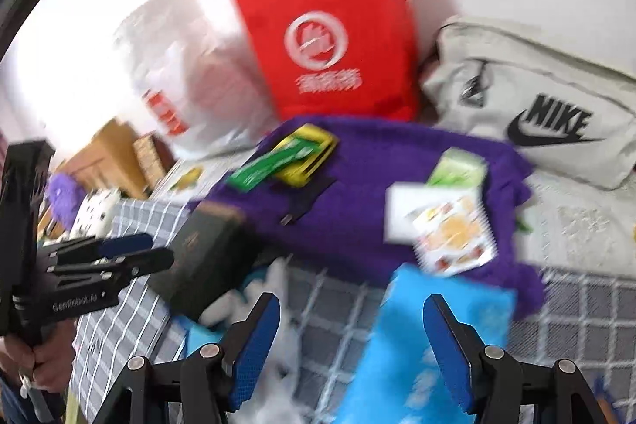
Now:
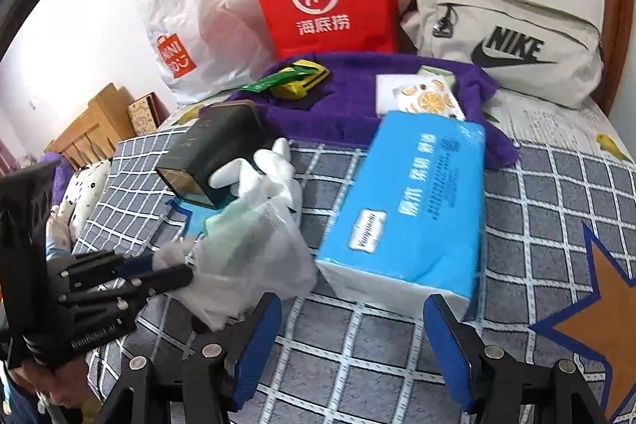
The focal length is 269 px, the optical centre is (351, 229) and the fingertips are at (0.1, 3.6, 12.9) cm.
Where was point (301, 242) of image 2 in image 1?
[297, 414]
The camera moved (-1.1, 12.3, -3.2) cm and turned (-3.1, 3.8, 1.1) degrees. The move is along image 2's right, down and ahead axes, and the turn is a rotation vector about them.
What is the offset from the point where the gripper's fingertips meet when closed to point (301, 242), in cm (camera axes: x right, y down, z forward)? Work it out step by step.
Match in image 1: (297, 414)
Lens distortion: too large to triangulate
Estimated depth ≈ 21.2 cm
Right of the camera = (x - centre x) × depth / focal length = (301 - 351) × 21.2 / 269 = -3.9 cm
Down from the camera = (y - centre y) × depth / focal length = (242 - 229) × 21.2 / 269 = 1.0 cm
From the fingertips = (right, down, depth) - fingertips = (-3.9, 1.0, 21.2) - (0.1, 3.6, 12.9) = (-4.0, -2.6, 8.3) cm
Would closing now pinch that exact spot? no
